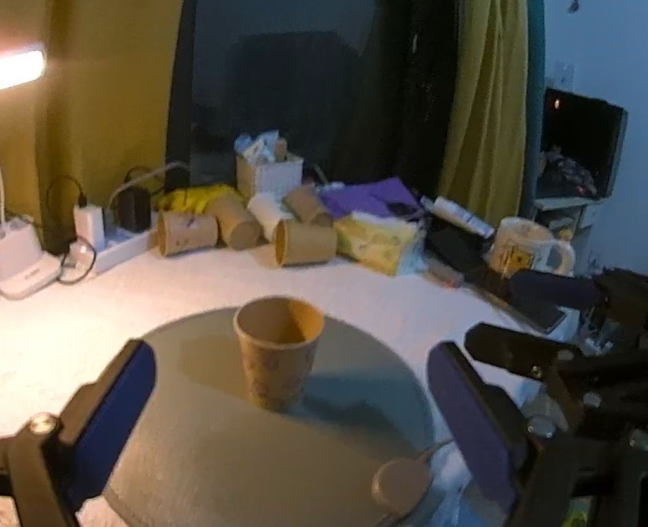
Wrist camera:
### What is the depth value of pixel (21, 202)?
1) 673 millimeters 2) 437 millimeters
2)

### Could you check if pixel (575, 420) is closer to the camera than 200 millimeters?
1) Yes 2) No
1)

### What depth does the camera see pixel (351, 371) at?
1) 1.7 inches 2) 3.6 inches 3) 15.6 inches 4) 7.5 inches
3)

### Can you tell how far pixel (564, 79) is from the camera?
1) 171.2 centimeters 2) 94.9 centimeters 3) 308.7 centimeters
1)

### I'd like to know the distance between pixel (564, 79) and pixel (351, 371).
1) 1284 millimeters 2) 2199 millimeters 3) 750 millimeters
2)

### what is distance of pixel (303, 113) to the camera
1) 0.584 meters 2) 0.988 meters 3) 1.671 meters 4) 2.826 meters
2)

